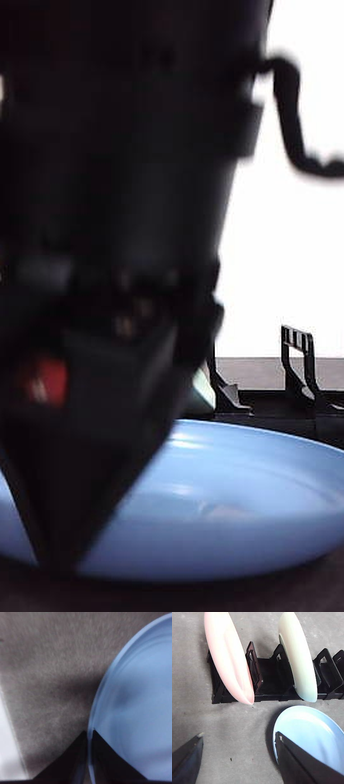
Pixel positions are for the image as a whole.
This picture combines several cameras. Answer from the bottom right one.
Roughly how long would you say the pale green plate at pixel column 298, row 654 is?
Roughly 175 millimeters

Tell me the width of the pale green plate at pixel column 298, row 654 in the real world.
Roughly 40 millimeters

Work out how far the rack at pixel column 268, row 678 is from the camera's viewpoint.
Roughly 444 millimeters

